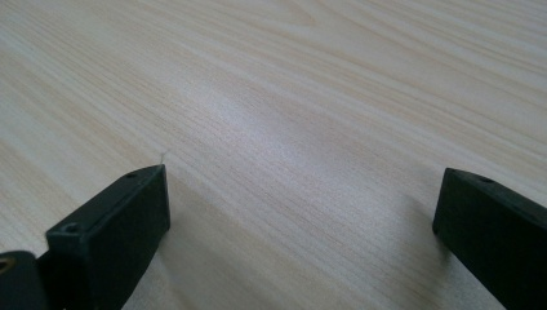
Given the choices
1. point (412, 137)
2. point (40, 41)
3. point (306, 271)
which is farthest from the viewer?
point (40, 41)

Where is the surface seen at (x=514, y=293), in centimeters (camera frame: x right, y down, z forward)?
(5.3, 3.0, 6.1)

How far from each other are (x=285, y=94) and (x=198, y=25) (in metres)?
0.064

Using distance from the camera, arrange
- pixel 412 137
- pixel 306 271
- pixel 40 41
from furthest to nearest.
pixel 40 41, pixel 412 137, pixel 306 271

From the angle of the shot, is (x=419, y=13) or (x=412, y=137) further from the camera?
(x=419, y=13)

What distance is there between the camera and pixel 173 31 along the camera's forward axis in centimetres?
14.3

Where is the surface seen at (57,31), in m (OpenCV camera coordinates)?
(-0.112, -0.064, 0.144)

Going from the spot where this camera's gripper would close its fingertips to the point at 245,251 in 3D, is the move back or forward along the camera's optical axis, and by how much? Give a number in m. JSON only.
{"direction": "back", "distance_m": 0.018}

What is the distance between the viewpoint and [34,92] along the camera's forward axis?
0.126 meters

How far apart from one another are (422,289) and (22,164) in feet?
0.500

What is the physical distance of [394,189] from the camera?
0.343 feet

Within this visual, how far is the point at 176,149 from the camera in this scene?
112 millimetres

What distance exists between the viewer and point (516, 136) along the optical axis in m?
0.115

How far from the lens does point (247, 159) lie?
0.110 metres

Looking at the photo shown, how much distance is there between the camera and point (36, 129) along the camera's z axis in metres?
0.116

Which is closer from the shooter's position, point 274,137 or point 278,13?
point 274,137

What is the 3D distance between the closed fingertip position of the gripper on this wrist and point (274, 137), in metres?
0.016

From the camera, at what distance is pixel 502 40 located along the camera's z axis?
0.460ft

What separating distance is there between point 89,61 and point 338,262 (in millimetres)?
143

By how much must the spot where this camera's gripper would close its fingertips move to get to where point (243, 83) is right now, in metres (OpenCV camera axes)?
(-0.022, -0.039, 0.015)

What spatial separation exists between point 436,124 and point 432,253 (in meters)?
0.054

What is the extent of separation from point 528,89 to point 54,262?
0.178 m

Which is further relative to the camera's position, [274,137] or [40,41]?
[40,41]

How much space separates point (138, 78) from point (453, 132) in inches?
5.52

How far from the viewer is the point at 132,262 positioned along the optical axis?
0.211ft

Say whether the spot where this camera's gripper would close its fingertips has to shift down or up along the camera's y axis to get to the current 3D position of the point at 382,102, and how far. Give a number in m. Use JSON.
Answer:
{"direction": "up", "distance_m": 0.029}

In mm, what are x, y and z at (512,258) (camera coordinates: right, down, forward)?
(52, 23, 61)
